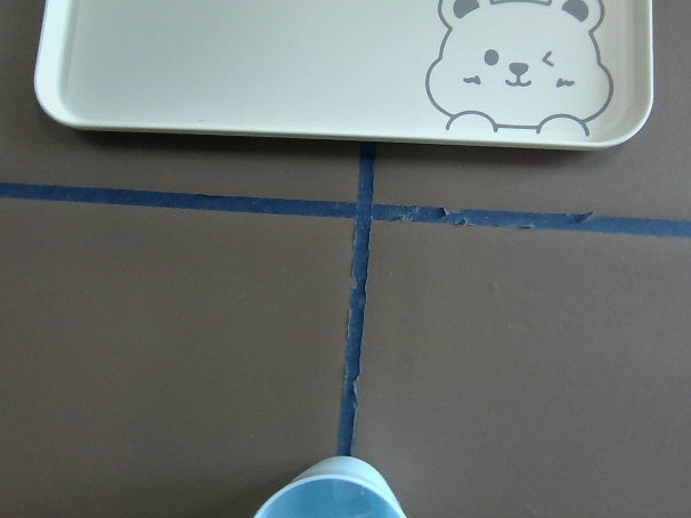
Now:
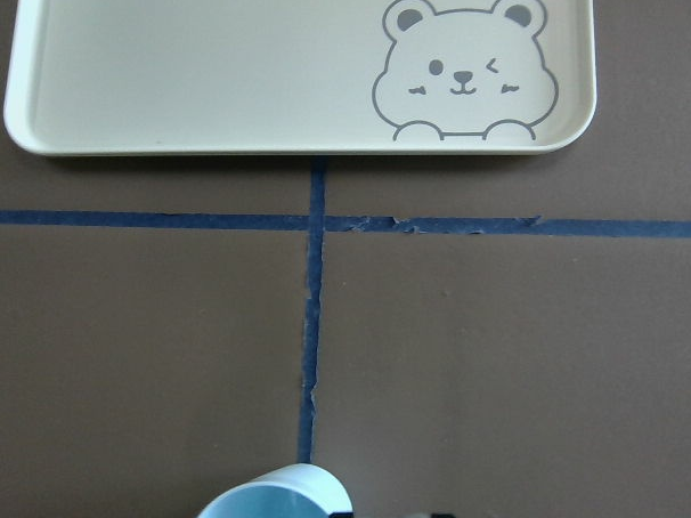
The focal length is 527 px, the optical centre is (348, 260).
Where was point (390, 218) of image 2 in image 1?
[440, 209]
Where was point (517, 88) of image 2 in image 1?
[572, 83]
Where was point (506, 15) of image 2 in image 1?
[564, 8]
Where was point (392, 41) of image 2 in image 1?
[448, 28]
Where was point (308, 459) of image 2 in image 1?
[348, 451]
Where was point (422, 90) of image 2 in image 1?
[477, 80]
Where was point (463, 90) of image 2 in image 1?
[518, 82]
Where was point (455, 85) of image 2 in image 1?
[510, 76]
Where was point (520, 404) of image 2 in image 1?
[566, 401]
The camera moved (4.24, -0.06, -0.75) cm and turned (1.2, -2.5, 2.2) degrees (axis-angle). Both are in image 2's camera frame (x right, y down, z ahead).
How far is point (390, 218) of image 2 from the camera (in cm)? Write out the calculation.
Match in image 1: (440, 209)
Lens distortion: small
Without the rotation = (440, 209) rotated by (-1.2, 2.5, -2.2) degrees = (462, 216)
Parallax in x = 462 - 390 = 72 px
Pixels from centre = 462 - 348 = 114 px
Depth = (focal length × move right - pixels from centre × move ahead) / parallax = (527 × 4.24 - 114 × (-0.75)) / 72 = (2234.48 - (-85.5)) / 72 = 2319.98 / 72 = 32.2 cm
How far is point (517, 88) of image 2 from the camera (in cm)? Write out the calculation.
Match in image 1: (572, 83)
Lens distortion: small
Without the rotation = (572, 83) rotated by (-1.2, 2.5, -2.2) degrees = (591, 83)
Parallax in x = 591 - 517 = 74 px
Pixels from centre = 591 - 348 = 243 px
Depth = (focal length × move right - pixels from centre × move ahead) / parallax = (527 × 4.24 - 243 × (-0.75)) / 74 = (2234.48 - (-182.25)) / 74 = 2416.73 / 74 = 32.7 cm
